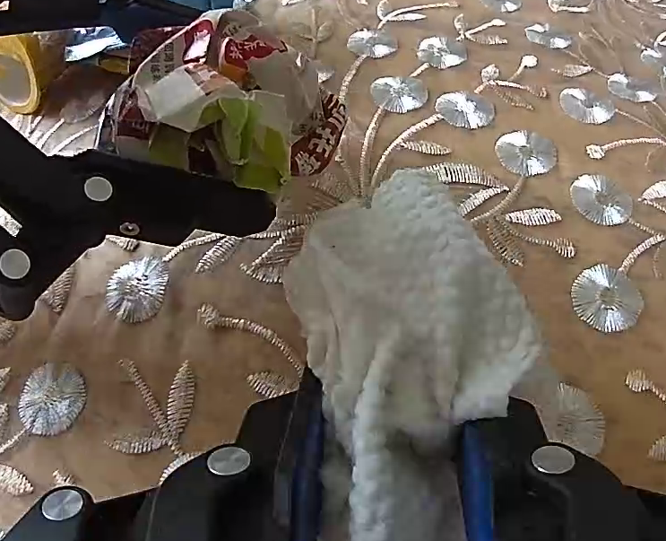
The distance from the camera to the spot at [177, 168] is 13.1 centimetres.
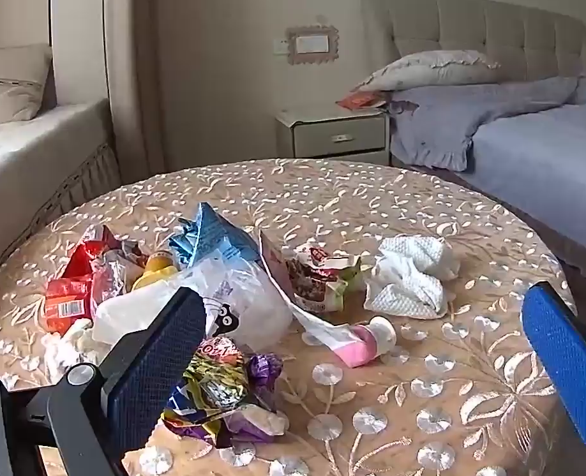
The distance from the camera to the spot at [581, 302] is 84.3 centimetres.
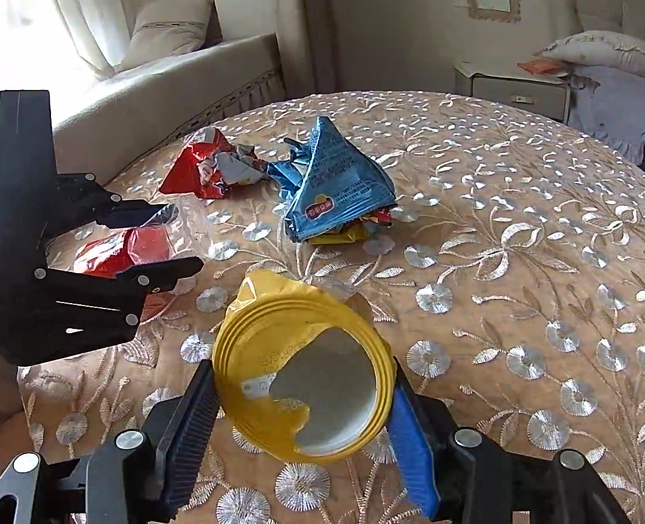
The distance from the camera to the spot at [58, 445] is 15.6 centimetres.
